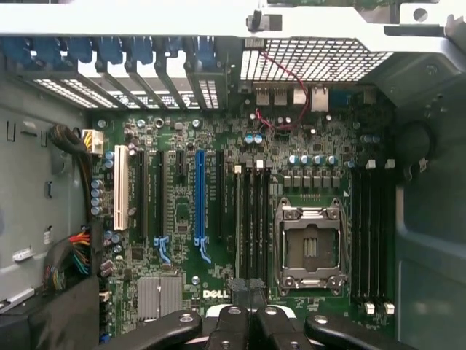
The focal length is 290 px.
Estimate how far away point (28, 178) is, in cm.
21.9
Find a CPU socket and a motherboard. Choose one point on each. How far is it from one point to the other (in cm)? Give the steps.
CPU socket: pixel (308, 246), depth ≈ 30.2 cm
Motherboard: pixel (209, 200), depth ≈ 30.4 cm
Difference across the image ≈ 11.5 cm
Depth difference = 30.4 − 30.2 = 0.2 cm
Straight-line distance = √(difference across the image² + depth difference²) = √(11.5² + 0.2²) = 11.5 cm
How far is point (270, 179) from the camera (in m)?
0.304
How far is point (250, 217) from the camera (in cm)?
30.2
